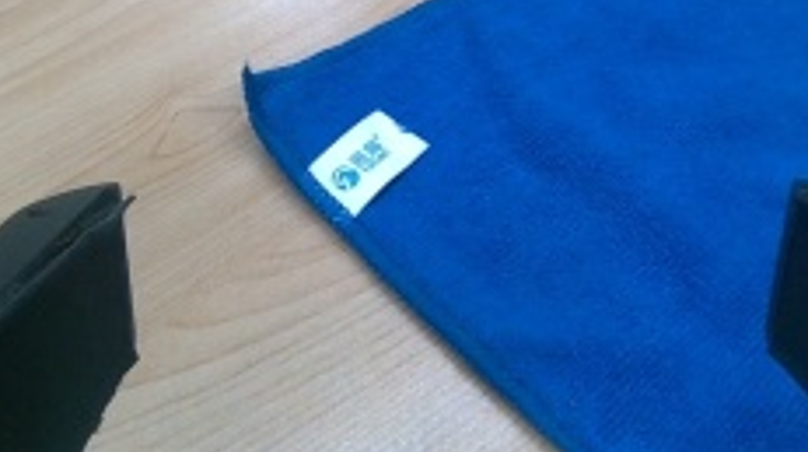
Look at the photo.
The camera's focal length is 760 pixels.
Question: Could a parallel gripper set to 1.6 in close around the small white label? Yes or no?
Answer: yes

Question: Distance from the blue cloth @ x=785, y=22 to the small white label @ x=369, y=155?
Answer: 6.4 in

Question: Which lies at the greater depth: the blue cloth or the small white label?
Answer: the blue cloth

